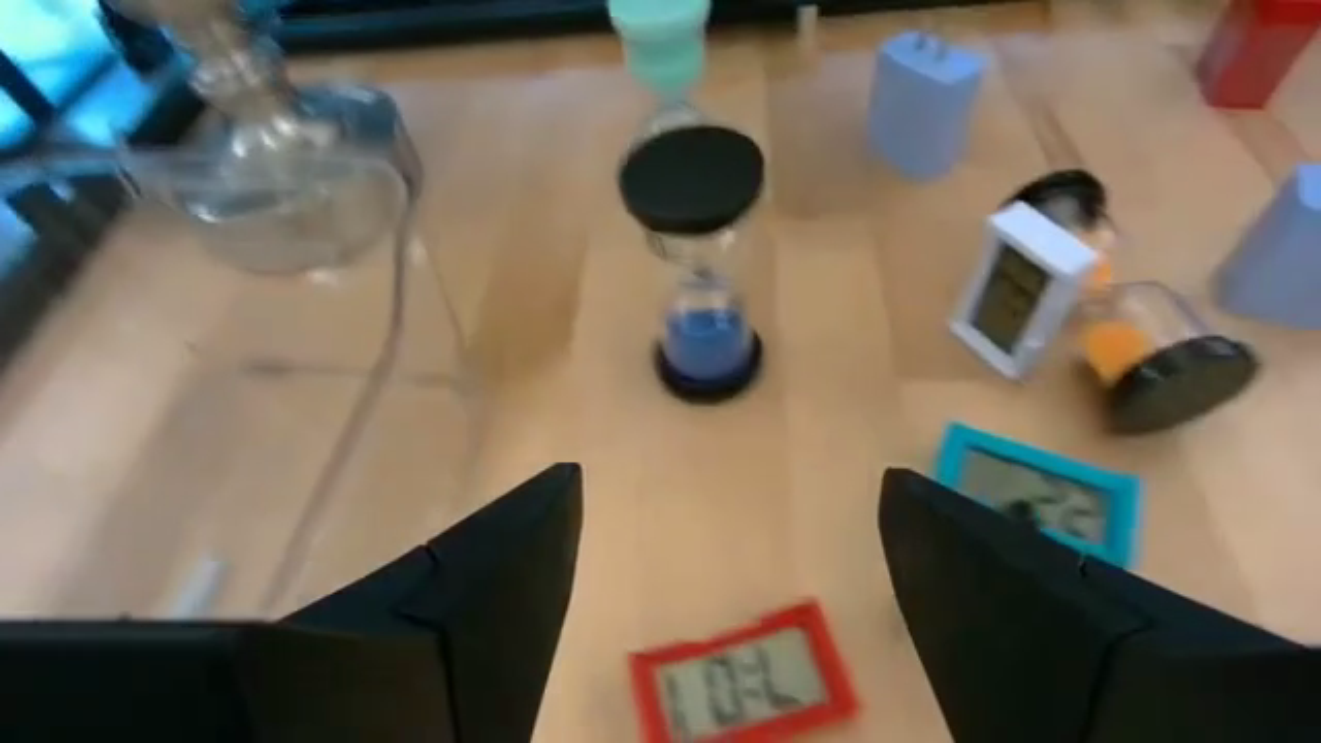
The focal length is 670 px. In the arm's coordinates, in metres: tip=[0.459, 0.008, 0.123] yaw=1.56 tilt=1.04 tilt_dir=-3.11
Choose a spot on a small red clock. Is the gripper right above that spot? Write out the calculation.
Small red clock: at (748, 688)
Going straight down, the gripper lands at: (732, 688)
Gap right in the picture: about 0.005 m
Gap up in the picture: about 0.000 m
Picture right, in the arm's axes = (cos(yaw), sin(yaw)) = (cos(1.56), sin(1.56)) = (0.011, 1.000)
Picture up, in the arm's axes = (-sin(yaw), cos(yaw)) = (-1.000, 0.011)
Move = gap right * picture right + gap up * picture up = 0.005 * (0.011, 1.000) + 0.000 * (-1.000, 0.011) = (0.000, 0.005) m
New position = tip + move = (0.459, 0.008) + (0.000, 0.005) = (0.459, 0.013) m
Length of the move = sqrt(0.000^2 + 0.005^2) = 0.005 m
Lined up (within 0.02 m)? 0.005 < 0.02, so yes
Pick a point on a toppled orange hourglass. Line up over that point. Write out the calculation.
Toppled orange hourglass: at (1156, 351)
Going straight down, the gripper lands at: (732, 688)
Gap right in the picture: about 0.147 m
Gap up in the picture: about 0.094 m
Picture right, in the arm's axes = (cos(yaw), sin(yaw)) = (cos(1.56), sin(1.56)) = (0.011, 1.000)
Picture up, in the arm's axes = (-sin(yaw), cos(yaw)) = (-1.000, 0.011)
Move = gap right * picture right + gap up * picture up = 0.147 * (0.011, 1.000) + 0.094 * (-1.000, 0.011) = (-0.092, 0.148) m
New position = tip + move = (0.459, 0.008) + (-0.092, 0.148) = (0.367, 0.156) m
Length of the move = sqrt((-0.092)^2 + 0.148^2) = 0.174 m
Lined up already (within 0.02 m)? 0.174 >= 0.02, so no
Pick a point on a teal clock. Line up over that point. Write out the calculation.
Teal clock: at (1043, 492)
Going straight down, the gripper lands at: (732, 688)
Gap right in the picture: about 0.108 m
Gap up in the picture: about 0.058 m
Picture right, in the arm's axes = (cos(yaw), sin(yaw)) = (cos(1.56), sin(1.56)) = (0.011, 1.000)
Picture up, in the arm's axes = (-sin(yaw), cos(yaw)) = (-1.000, 0.011)
Move = gap right * picture right + gap up * picture up = 0.108 * (0.011, 1.000) + 0.058 * (-1.000, 0.011) = (-0.057, 0.109) m
New position = tip + move = (0.459, 0.008) + (-0.057, 0.109) = (0.402, 0.117) m
Length of the move = sqrt((-0.057)^2 + 0.109^2) = 0.123 m
Lined up already (within 0.02 m)? 0.123 >= 0.02, so no
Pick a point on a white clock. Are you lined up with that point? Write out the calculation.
White clock: at (1016, 292)
Going straight down, the gripper lands at: (732, 688)
Gap right in the picture: about 0.111 m
Gap up in the picture: about 0.124 m
Picture right, in the arm's axes = (cos(yaw), sin(yaw)) = (cos(1.56), sin(1.56)) = (0.011, 1.000)
Picture up, in the arm's axes = (-sin(yaw), cos(yaw)) = (-1.000, 0.011)
Move = gap right * picture right + gap up * picture up = 0.111 * (0.011, 1.000) + 0.124 * (-1.000, 0.011) = (-0.123, 0.112) m
New position = tip + move = (0.459, 0.008) + (-0.123, 0.112) = (0.336, 0.120) m
Length of the move = sqrt((-0.123)^2 + 0.112^2) = 0.166 m
Lined up (within 0.02 m)? 0.166 >= 0.02, so no
